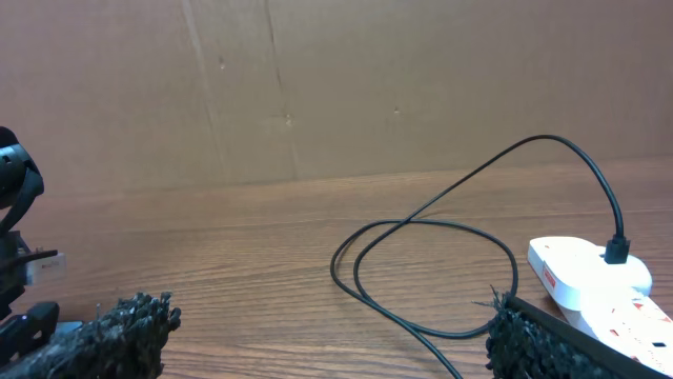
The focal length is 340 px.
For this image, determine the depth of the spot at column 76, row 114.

roughly 63.8 cm

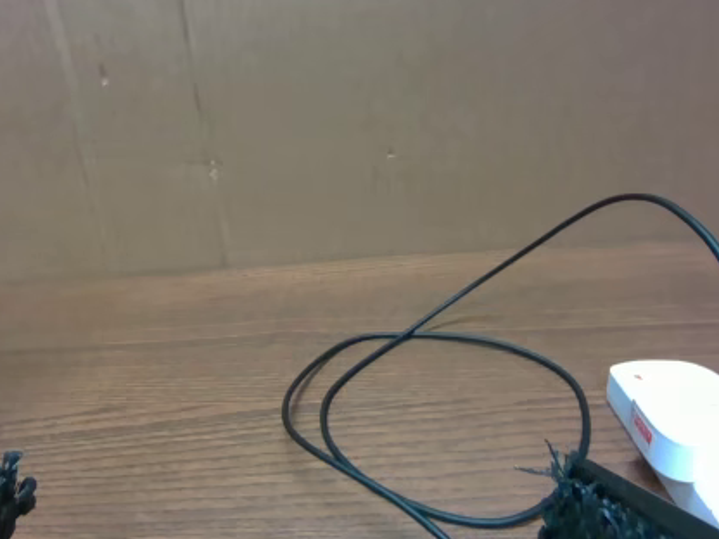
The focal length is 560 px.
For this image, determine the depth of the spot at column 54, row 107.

roughly 55.5 cm

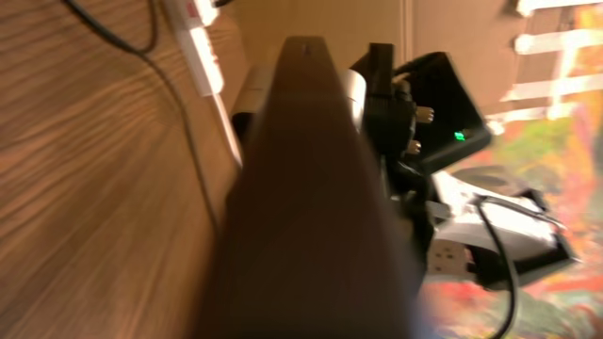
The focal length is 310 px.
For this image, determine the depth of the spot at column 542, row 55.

roughly 83.2 cm

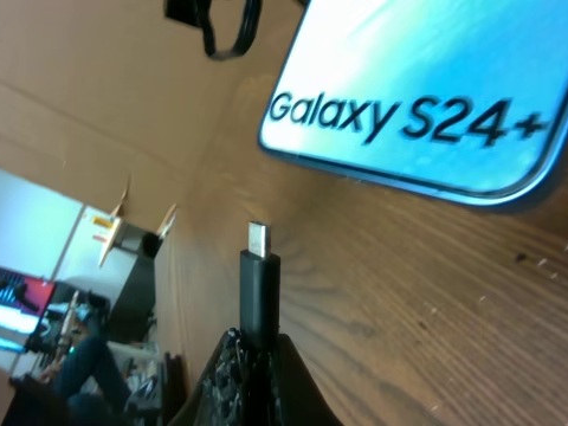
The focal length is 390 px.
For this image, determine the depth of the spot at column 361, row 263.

roughly 24.2 cm

